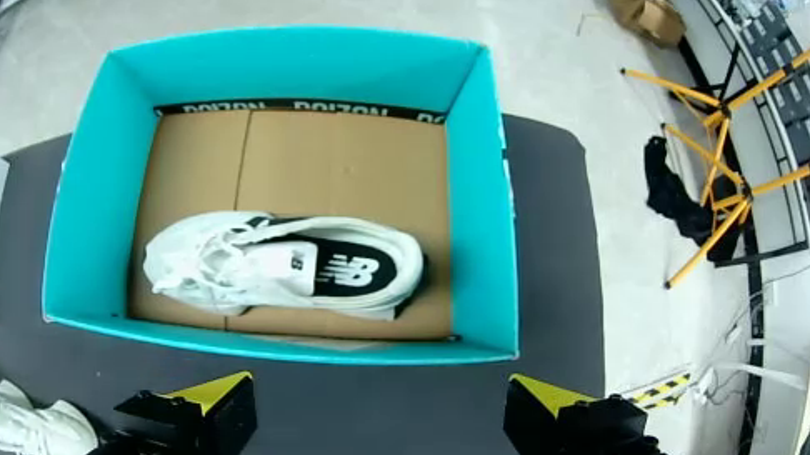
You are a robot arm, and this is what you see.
Would a left-to-right scan of this photo reach the shoe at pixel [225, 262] before the shoebox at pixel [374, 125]? -> Yes
Where would you grab the shoe, its right or left side, to pull it in toward the middle of the image? -> Right
